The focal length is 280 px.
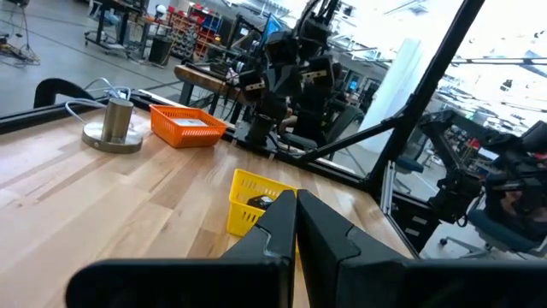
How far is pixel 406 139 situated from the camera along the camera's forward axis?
2.558 ft

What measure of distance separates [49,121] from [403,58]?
4.52m

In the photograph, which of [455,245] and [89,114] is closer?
[89,114]

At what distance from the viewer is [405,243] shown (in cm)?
61.0

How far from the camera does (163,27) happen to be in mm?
4308

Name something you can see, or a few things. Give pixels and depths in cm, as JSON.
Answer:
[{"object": "yellow basket", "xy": [244, 192], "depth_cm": 49.2}]

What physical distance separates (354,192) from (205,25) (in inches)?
152.17

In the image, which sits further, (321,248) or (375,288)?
(321,248)

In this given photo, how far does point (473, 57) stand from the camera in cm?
403.2

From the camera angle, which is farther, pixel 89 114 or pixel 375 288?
pixel 89 114

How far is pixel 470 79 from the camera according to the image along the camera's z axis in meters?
4.05

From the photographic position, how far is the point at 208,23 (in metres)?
3.86

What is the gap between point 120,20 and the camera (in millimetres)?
4486

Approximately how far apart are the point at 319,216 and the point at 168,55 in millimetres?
5075

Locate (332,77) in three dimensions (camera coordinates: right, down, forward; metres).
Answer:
(0.116, -0.162, 0.568)

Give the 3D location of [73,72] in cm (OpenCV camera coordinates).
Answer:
(-244.4, -102.1, 332.0)

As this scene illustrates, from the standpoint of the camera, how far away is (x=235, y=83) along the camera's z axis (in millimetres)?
1893

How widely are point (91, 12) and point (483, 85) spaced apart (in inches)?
269.87
